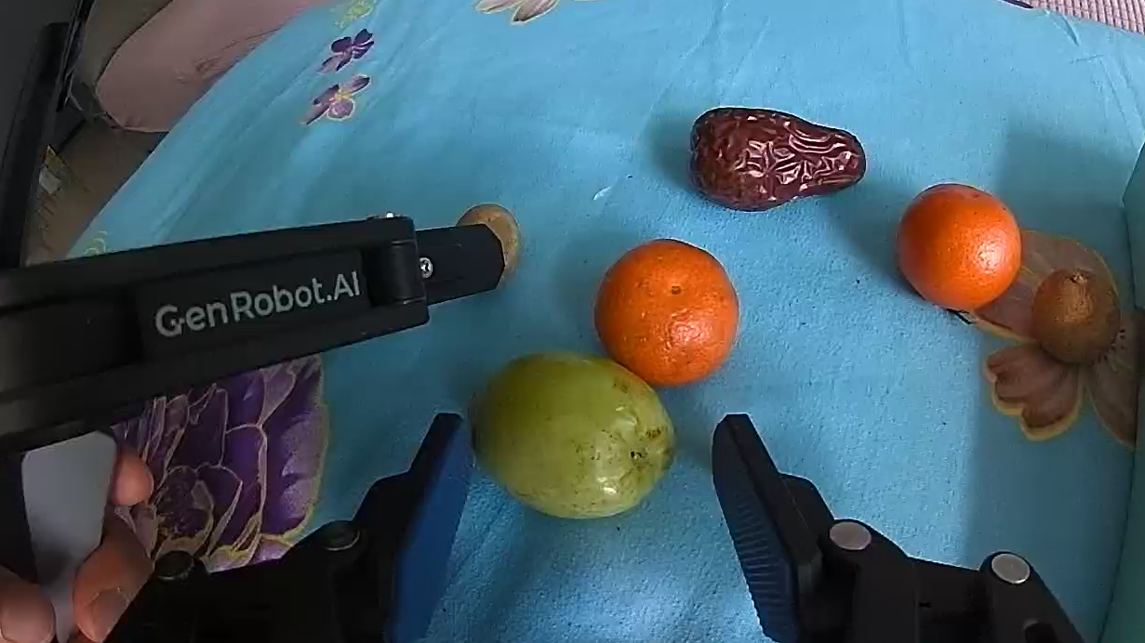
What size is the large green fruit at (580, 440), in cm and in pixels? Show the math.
Actual size ≈ 4.1 cm
Edge pixels: (502, 370), (643, 497)
Size in pixels = √((643 - 502)² + (497 - 370)²) = 190 px
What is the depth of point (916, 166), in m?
0.165
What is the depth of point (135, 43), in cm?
95.2
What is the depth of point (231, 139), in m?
0.300
